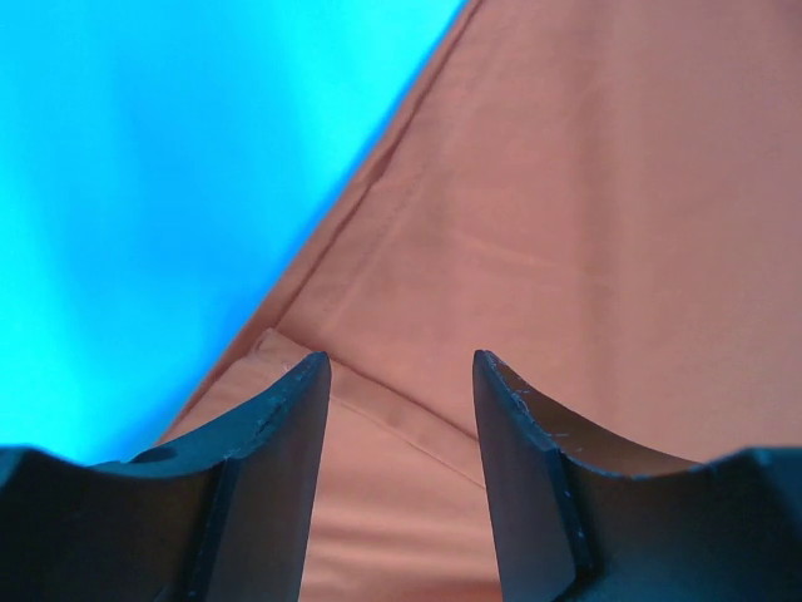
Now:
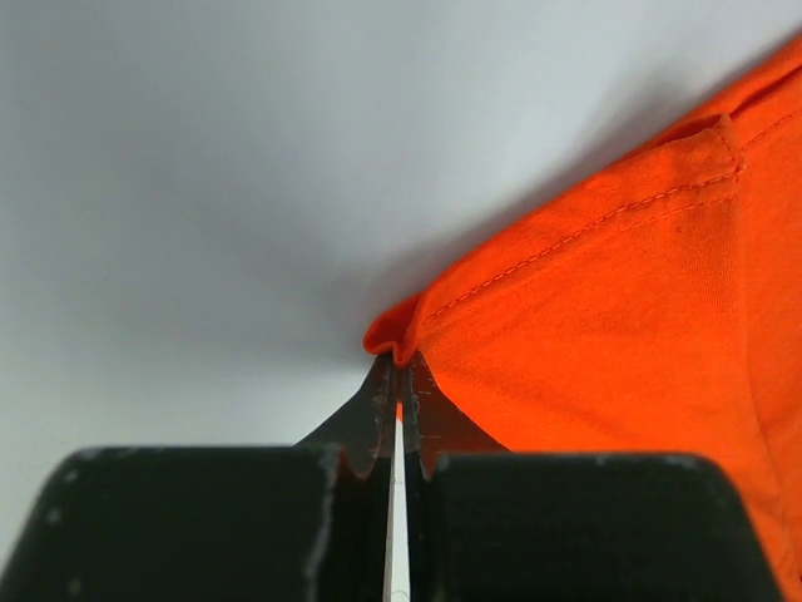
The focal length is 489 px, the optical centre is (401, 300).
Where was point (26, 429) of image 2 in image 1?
out of view
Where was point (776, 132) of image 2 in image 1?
[383, 239]
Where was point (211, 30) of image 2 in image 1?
out of view
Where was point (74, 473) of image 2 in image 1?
on the gripper
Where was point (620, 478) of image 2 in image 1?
on the gripper
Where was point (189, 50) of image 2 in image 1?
out of view
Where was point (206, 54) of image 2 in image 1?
out of view
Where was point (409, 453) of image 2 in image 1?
on the gripper
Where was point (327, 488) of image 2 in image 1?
on the gripper
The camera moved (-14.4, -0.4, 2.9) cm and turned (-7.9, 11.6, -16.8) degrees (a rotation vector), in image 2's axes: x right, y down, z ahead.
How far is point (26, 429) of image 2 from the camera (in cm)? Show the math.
In image 1: out of view, so can't triangulate
Depth ≈ 13.6 cm
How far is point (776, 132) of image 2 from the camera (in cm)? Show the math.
In image 1: (383, 239)
Lens distortion: small
Corrected for the turn = (383, 239) rotated by (7.9, -11.6, 16.8) degrees = (311, 149)
Shift in x = 311 − 776 = -465 px
Pixels from centre = 311 − 401 = -90 px
Depth = (focal length × move right − pixels from centre × move ahead) / shift = (489 × (-14.4) − (-90) × 2.9) / (-465) = (-7041.6 − (-261)) / (-465) = -6780.6 / (-465) = 14.6 cm
